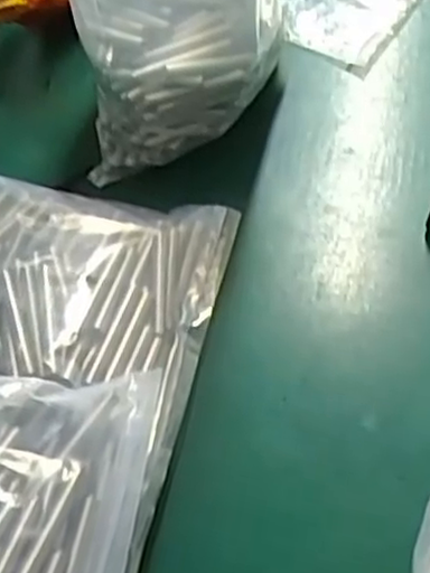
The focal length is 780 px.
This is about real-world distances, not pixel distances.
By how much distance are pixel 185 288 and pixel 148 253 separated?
0.03 meters

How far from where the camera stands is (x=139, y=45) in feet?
1.37

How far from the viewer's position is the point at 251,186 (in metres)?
0.48

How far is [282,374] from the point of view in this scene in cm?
42.8

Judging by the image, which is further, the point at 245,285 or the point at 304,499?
the point at 245,285

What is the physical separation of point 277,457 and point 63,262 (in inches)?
5.80

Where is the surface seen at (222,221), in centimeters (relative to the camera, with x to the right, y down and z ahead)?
(0.4, -3.9, 46.6)

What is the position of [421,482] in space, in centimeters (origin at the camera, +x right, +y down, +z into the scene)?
(10.2, 9.6, 39.3)

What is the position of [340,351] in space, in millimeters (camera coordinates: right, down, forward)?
(70, 36, 435)

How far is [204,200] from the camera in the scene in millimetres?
473

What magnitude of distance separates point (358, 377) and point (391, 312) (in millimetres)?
43

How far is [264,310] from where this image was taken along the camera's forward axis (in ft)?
1.47

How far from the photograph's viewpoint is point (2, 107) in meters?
0.57

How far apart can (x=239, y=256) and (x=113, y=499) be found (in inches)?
6.51

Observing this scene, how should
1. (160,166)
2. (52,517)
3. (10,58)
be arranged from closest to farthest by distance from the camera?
(52,517)
(160,166)
(10,58)

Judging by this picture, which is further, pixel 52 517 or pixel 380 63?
pixel 380 63

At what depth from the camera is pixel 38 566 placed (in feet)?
1.05

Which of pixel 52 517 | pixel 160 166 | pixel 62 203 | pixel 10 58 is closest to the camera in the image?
pixel 52 517

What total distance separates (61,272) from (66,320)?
29mm

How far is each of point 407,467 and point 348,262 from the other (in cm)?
11.9

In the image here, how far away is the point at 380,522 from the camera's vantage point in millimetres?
388

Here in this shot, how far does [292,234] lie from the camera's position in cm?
46.5

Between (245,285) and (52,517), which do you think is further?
(245,285)
